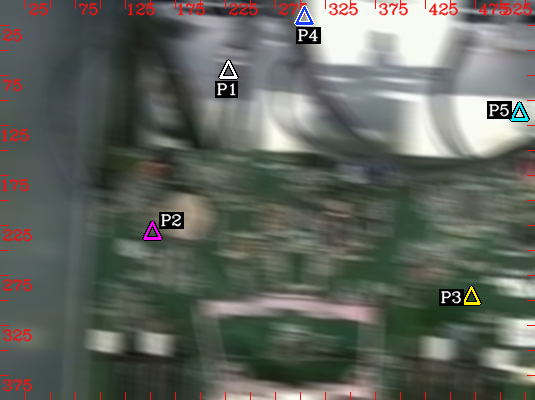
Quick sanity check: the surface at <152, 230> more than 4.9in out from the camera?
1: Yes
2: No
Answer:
1
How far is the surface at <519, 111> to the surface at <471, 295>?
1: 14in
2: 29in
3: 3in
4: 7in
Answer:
3
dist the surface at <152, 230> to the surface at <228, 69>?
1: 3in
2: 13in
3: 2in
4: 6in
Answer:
1
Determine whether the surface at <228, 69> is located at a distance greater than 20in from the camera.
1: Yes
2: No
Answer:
2
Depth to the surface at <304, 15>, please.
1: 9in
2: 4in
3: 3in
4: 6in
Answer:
1
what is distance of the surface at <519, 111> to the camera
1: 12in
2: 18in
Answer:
1
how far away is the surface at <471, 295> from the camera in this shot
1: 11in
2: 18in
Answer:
1
